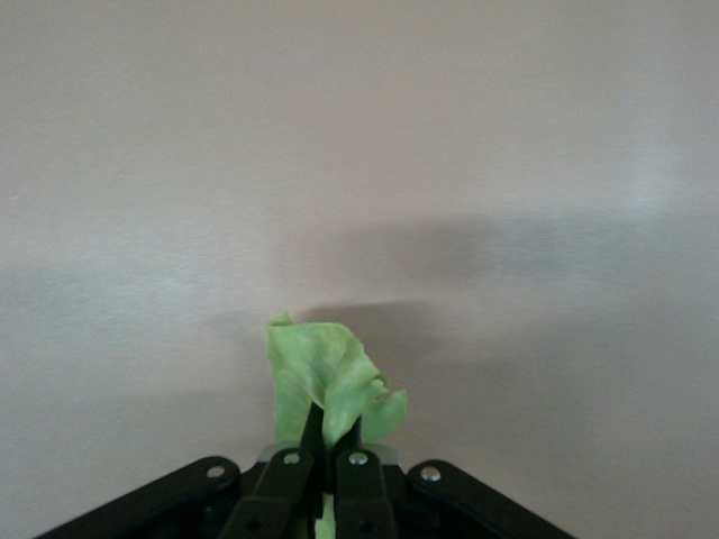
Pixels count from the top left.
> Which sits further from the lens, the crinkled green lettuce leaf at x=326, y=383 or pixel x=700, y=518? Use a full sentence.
Looking at pixel x=700, y=518 and the crinkled green lettuce leaf at x=326, y=383, the one further back is pixel x=700, y=518.
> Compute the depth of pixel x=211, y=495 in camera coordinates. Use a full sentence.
Measured from the camera, pixel x=211, y=495 is 104 mm away.
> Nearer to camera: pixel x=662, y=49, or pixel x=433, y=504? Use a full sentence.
Of pixel x=662, y=49 and pixel x=433, y=504, the one in front from the camera's view is pixel x=433, y=504.
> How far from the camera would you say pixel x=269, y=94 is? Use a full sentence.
The distance between the lens and pixel x=269, y=94 is 196 mm.
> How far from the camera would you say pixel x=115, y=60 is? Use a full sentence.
The distance between the lens and pixel x=115, y=60 is 193 mm.
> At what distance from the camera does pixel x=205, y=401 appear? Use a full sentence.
Along the camera's viewing axis, pixel x=205, y=401 is 197 mm out.
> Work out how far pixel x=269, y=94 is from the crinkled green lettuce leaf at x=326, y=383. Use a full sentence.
Measured point to point, pixel x=269, y=94 and the crinkled green lettuce leaf at x=326, y=383 are 132 mm apart.
